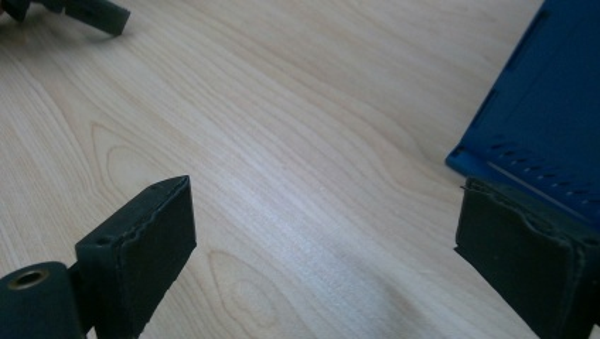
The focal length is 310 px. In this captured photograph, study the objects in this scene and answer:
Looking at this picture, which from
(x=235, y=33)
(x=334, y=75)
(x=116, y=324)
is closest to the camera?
(x=116, y=324)

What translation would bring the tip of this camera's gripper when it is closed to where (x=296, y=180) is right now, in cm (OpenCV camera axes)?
(-1.0, -0.1, 5.8)

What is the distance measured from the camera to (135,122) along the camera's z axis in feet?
0.659

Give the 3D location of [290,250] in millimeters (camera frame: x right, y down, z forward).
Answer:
(-4, 39, 148)

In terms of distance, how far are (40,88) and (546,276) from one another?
0.302 m

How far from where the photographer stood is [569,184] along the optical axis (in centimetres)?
13.9

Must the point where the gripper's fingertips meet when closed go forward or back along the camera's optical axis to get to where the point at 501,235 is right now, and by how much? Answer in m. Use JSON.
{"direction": "back", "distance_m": 0.037}

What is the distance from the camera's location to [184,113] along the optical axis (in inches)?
7.99

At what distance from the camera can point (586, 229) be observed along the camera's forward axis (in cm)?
6.3

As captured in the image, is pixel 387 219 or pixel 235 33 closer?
pixel 387 219

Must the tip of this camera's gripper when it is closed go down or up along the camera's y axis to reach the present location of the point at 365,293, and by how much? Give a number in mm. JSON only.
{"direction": "down", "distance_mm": 48}

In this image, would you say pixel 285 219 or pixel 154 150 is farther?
pixel 154 150

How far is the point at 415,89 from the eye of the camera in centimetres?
20.8

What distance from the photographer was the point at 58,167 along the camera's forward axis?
18.2 cm

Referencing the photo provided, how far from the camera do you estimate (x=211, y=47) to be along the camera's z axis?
0.245 m

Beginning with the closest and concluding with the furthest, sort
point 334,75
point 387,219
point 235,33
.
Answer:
1. point 387,219
2. point 334,75
3. point 235,33

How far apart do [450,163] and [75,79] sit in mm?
265

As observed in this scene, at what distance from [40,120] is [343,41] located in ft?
0.730

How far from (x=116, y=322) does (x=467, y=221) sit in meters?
0.091

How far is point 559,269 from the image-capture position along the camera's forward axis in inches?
2.39

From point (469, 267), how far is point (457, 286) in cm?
1.1

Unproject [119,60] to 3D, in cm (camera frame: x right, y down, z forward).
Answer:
(-14.1, -8.6, 24.0)

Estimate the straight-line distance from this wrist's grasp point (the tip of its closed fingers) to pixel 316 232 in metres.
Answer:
0.048

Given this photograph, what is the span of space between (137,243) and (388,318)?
10.8cm

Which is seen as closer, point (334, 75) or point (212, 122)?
point (212, 122)

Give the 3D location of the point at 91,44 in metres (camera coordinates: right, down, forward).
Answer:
(-0.173, -0.104, 0.254)

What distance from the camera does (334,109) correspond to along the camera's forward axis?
20.0cm
